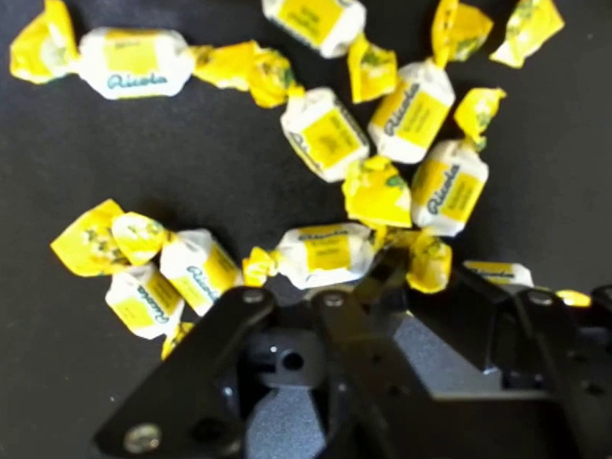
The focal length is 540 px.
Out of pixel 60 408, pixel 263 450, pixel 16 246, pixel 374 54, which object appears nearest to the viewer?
pixel 263 450

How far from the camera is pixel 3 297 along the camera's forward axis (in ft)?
0.559

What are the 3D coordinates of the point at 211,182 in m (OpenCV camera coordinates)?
(-0.027, -0.014, 0.156)

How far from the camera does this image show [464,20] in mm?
134

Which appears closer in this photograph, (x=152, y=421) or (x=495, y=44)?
(x=152, y=421)

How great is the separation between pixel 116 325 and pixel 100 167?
5.5 centimetres

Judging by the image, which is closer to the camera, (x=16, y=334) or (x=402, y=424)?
(x=402, y=424)

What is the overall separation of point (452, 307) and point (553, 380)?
0.161ft

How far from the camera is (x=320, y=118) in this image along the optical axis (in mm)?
135

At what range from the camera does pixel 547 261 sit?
6.78 inches

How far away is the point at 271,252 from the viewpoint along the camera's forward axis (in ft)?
0.542

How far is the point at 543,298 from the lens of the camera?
0.120m

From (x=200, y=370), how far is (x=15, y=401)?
126 mm

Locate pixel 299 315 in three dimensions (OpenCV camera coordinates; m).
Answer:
(-0.002, 0.019, 0.120)

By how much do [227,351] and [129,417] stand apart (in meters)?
0.023

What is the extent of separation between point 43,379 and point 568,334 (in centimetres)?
16.6

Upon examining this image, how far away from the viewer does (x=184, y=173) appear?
15.4 centimetres

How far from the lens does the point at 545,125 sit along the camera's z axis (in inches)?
5.98

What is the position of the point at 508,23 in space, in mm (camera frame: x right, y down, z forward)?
(53, -54, 139)

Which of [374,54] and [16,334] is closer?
[374,54]

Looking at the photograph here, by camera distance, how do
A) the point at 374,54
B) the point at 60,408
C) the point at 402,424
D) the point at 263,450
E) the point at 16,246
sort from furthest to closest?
the point at 60,408 > the point at 16,246 > the point at 374,54 > the point at 263,450 > the point at 402,424

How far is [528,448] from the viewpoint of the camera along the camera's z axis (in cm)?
8.4
